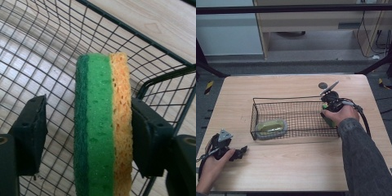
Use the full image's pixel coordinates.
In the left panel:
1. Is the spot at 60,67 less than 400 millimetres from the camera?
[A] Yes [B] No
A
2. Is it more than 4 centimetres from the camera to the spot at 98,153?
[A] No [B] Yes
B
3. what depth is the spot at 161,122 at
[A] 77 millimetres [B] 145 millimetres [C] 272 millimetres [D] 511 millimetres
A
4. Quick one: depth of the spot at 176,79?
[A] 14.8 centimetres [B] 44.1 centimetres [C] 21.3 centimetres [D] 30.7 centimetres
C
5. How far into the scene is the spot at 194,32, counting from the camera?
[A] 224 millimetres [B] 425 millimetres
A
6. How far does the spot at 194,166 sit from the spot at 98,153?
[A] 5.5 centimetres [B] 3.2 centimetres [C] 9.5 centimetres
B
